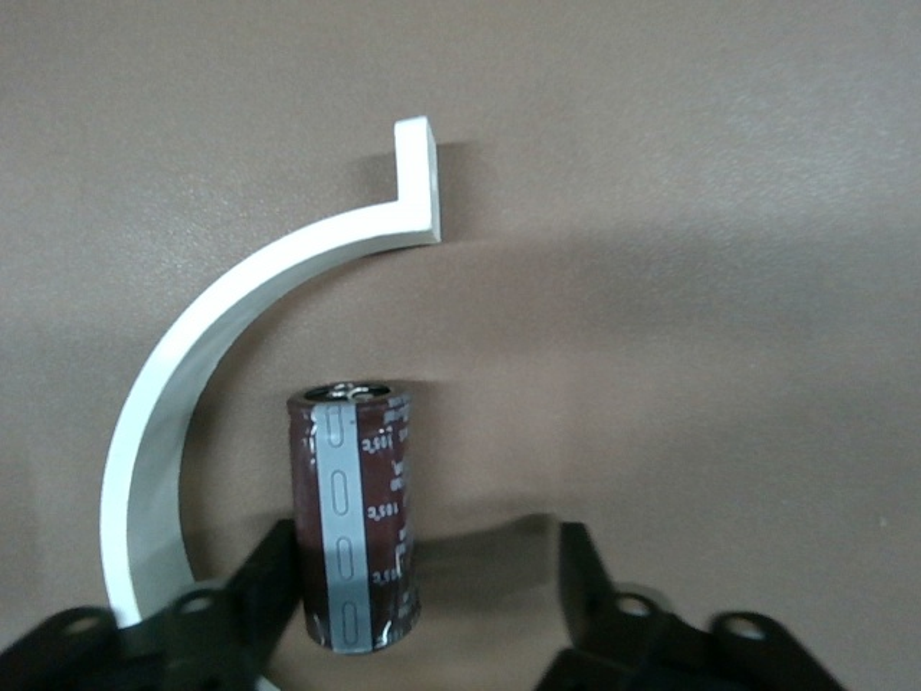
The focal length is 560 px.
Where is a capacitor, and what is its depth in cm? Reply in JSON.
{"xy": [350, 425], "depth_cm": 12.6}
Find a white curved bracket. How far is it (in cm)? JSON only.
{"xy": [146, 565], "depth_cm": 14.1}
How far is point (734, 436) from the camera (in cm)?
15.5
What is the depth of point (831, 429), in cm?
15.5
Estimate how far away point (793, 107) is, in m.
0.143
